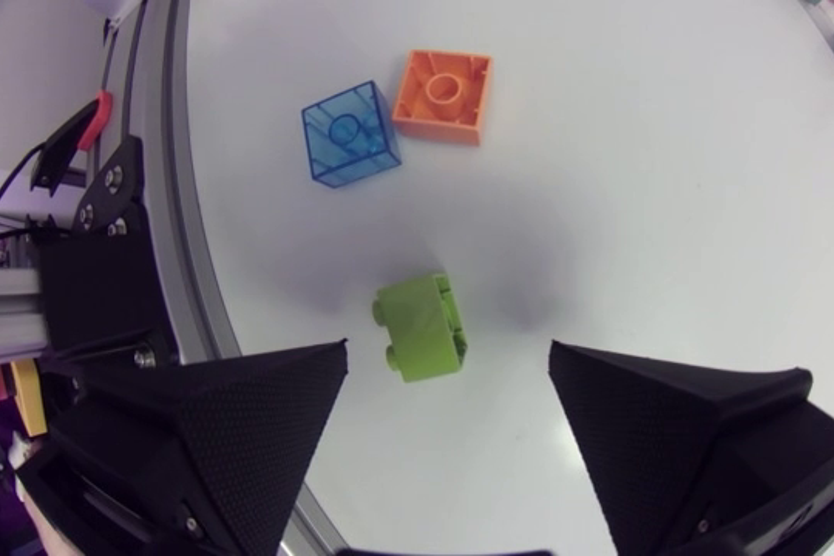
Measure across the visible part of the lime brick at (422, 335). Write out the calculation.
Actual span ~ 3.2 cm
Edges: (405, 279), (435, 375)
Apparent span = sqrt((435 - 405)**2 + (375 - 279)**2) = 101 px
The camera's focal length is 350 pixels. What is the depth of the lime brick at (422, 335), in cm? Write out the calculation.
Depth = focal length * actual span / apparent span = 350 * 3.2 / 101 = 11.1 cm
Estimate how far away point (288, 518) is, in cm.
6.3
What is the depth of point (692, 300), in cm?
12.5
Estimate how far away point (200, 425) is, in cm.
4.0
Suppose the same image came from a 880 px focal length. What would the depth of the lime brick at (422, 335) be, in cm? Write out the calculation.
Depth = focal length * actual span / apparent span = 880 * 3.2 / 101 = 27.9 cm
